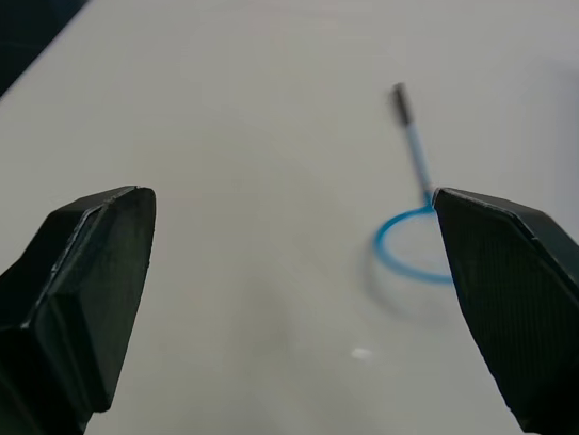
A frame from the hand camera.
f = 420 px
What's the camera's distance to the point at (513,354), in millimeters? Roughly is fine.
71
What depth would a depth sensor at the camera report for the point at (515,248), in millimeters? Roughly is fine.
71
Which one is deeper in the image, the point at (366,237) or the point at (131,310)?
point at (366,237)
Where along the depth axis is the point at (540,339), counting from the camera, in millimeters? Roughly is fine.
66
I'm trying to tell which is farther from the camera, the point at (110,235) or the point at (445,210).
point at (445,210)
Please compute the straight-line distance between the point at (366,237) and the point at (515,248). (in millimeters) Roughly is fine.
121
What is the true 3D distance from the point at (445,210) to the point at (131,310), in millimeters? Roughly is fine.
71
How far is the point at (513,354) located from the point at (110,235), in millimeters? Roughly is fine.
71
